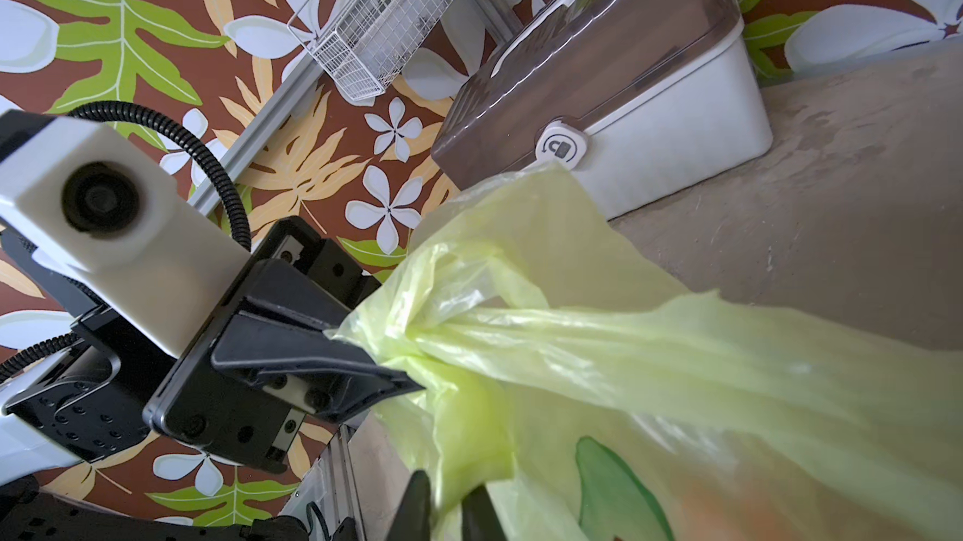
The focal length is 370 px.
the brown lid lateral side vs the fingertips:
right
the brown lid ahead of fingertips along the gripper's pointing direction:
12.0 in
